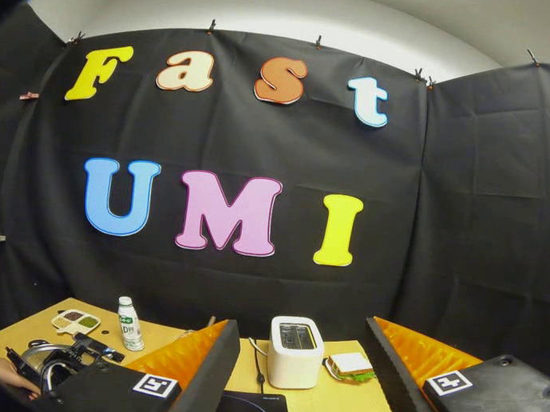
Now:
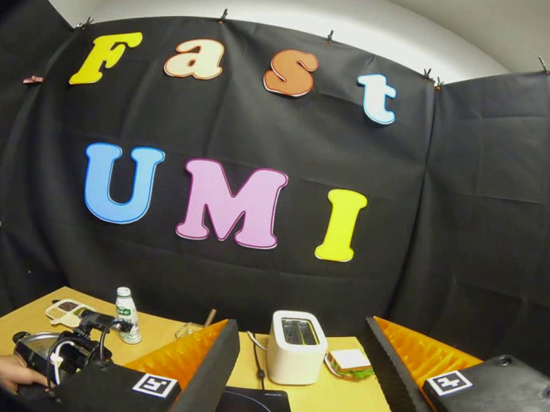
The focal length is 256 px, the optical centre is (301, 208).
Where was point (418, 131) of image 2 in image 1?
[412, 131]
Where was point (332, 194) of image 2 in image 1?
[328, 199]
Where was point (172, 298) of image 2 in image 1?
[174, 307]
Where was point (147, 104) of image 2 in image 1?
[141, 117]
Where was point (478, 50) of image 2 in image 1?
[470, 47]
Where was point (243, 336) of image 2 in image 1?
[244, 341]
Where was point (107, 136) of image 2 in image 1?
[104, 150]
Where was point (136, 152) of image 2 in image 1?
[133, 166]
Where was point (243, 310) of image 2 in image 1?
[243, 316]
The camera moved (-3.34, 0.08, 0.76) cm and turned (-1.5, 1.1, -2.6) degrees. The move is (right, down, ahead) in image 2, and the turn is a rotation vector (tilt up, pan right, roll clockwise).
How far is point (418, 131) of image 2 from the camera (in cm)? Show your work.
Match in image 1: (412, 131)
Lens distortion: too large to triangulate
Depth by eye: about 110.3 cm
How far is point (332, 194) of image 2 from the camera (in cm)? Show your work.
Match in image 1: (328, 199)
Lens distortion: small
Without the rotation = (328, 199) rotated by (1.5, -1.1, 2.6) degrees = (324, 193)
Disparity in x = 324 - 332 = -8 px, too small to triangulate
Depth by eye: about 99.1 cm
